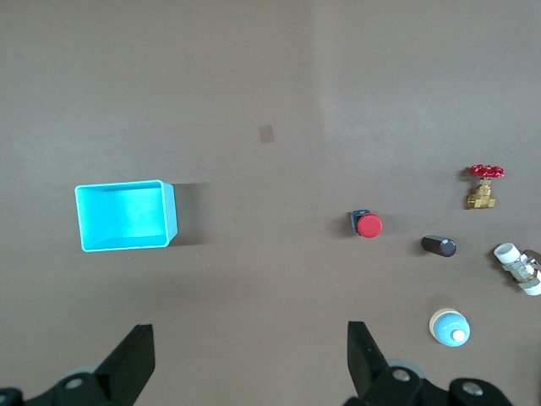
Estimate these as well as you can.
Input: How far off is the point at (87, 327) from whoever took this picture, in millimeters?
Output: 615 mm
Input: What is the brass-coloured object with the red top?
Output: A valve with a red handle
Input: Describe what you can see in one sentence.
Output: A plain grey-brown surface holds a bright blue open bin on the left and several small objects on the right, including a brass valve, with black gripper fingers at the bottom edge.
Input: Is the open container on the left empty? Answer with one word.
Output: Yes
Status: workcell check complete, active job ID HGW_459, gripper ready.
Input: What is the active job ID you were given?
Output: The active job ID is HGW_459.
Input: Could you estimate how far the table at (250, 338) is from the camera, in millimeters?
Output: 610 mm
